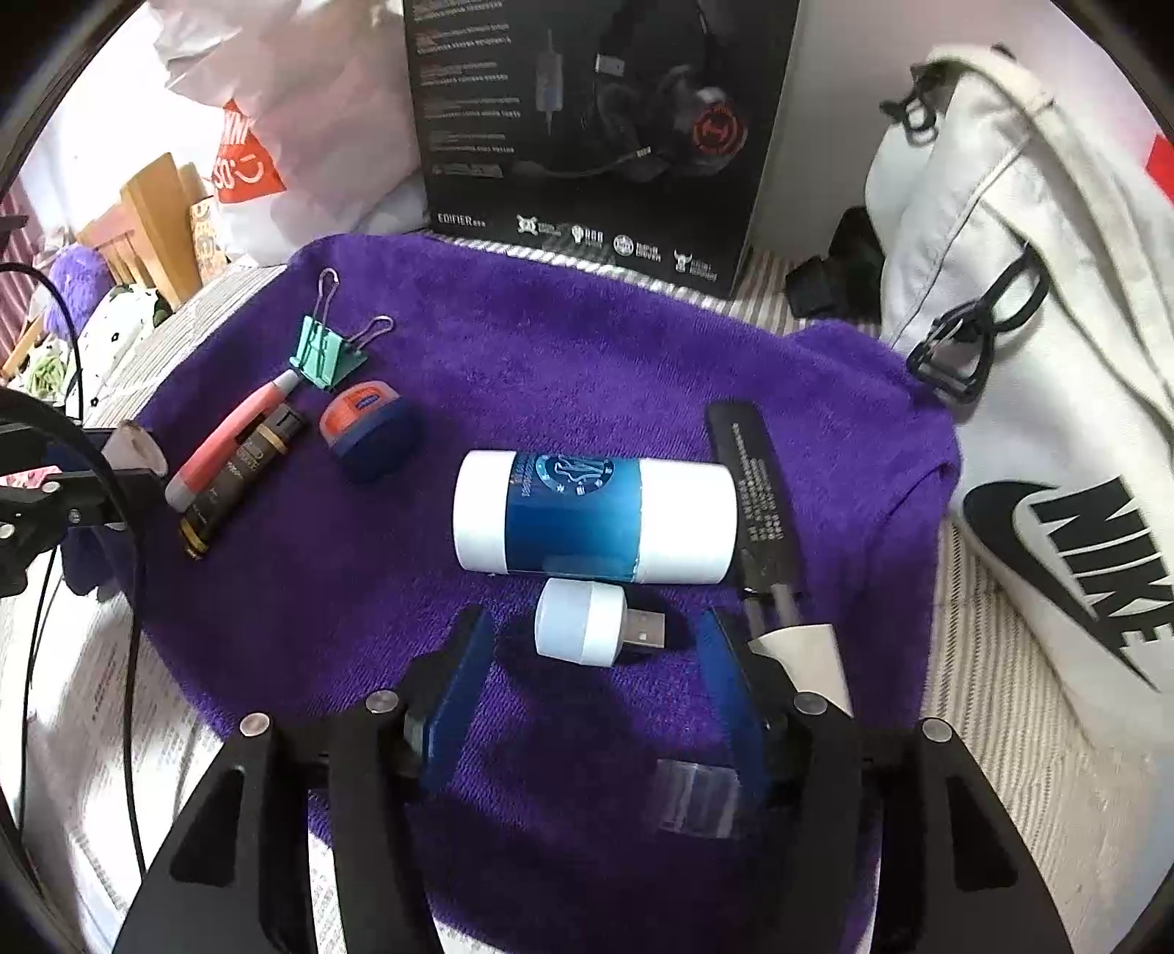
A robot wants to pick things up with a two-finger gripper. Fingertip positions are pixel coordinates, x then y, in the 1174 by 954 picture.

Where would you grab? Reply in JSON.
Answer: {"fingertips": [[448, 541], [737, 576]]}

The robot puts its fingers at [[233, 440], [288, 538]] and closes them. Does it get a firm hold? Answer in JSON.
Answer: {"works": false, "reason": "misses"}

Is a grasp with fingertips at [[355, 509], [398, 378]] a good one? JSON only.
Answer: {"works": true}

